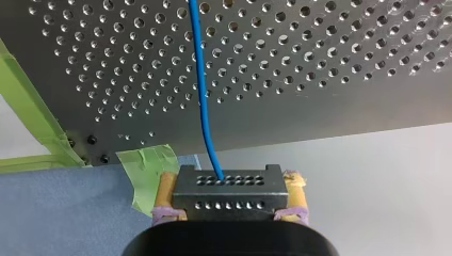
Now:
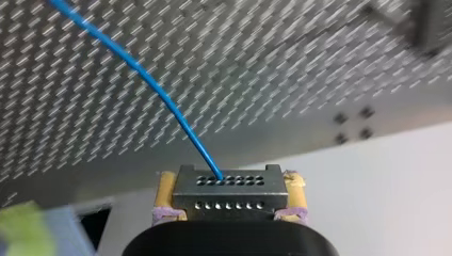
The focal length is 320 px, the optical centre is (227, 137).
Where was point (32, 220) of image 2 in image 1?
[162, 167]
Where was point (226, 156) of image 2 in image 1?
[428, 107]
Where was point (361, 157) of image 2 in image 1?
out of view
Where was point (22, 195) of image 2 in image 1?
[160, 137]
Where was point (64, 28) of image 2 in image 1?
out of view
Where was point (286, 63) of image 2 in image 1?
out of view
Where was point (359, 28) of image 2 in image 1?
out of view
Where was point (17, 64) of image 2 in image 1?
out of view
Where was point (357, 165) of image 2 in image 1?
out of view
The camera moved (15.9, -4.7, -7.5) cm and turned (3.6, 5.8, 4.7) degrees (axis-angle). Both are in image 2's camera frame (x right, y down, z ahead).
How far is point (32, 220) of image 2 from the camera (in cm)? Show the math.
In image 1: (162, 167)
Lens distortion: small
Without the rotation = (162, 167) rotated by (-3.6, -5.8, -4.7) degrees = (130, 195)
Shift in x = 130 - 32 = 98 px
Pixels from centre = 130 - 227 = -97 px
Depth = (focal length * move right - pixels from centre * move ahead) / shift = (320 * 15.9 - (-97) * (-7.5)) / 98 = (5088 - 727.5) / 98 = 4360.5 / 98 = 44.5 cm
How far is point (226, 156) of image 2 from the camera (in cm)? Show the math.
In image 1: (428, 107)
Lens distortion: small
Without the rotation = (428, 107) rotated by (-3.6, -5.8, -4.7) degrees = (382, 114)
Shift in x = 382 - 226 = 156 px
Pixels from centre = 382 - 227 = 155 px
Depth = (focal length * move right - pixels from centre * move ahead) / shift = (320 * 15.9 - 155 * (-7.5)) / 156 = (5088 - (-1162.5)) / 156 = 6250.5 / 156 = 40.1 cm
